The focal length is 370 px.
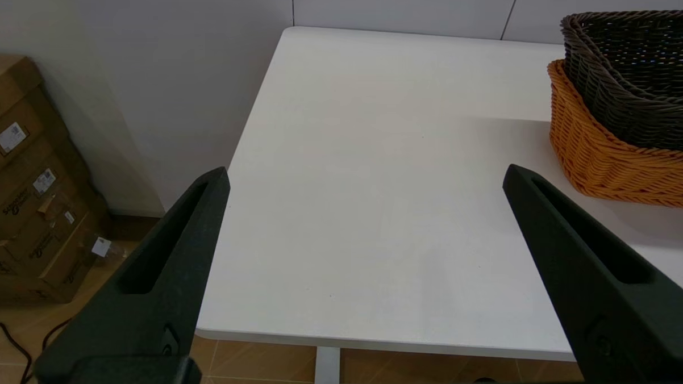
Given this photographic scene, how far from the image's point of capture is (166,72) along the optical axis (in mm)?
755

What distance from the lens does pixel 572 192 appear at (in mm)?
408

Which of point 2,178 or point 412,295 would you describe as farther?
point 2,178

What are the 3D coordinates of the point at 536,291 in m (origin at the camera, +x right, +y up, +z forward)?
(0.172, -0.088, 0.319)

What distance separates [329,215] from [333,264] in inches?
2.29

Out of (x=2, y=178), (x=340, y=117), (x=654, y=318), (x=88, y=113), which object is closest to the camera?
(x=654, y=318)

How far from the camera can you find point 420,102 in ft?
1.716

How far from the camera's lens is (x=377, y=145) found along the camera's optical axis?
1.470 feet

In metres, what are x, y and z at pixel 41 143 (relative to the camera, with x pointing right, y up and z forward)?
(-0.687, 0.111, 0.839)

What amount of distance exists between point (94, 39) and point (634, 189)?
90.6 centimetres

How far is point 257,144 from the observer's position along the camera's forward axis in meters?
0.436

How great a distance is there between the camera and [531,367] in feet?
2.867

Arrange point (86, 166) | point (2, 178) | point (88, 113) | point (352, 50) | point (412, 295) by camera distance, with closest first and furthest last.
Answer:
point (412, 295) < point (352, 50) < point (2, 178) < point (88, 113) < point (86, 166)

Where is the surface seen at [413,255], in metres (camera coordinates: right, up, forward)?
(0.066, -0.059, 0.338)

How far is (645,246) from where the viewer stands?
0.358 metres

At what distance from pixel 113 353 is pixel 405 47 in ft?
2.176

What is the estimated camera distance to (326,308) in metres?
0.297

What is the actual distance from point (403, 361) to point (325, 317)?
2.213ft

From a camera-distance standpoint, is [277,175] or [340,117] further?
[340,117]

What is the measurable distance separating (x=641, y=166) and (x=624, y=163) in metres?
0.015

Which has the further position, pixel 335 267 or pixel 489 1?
pixel 489 1

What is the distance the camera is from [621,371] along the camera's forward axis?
7.1cm

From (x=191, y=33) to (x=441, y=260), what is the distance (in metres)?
0.631
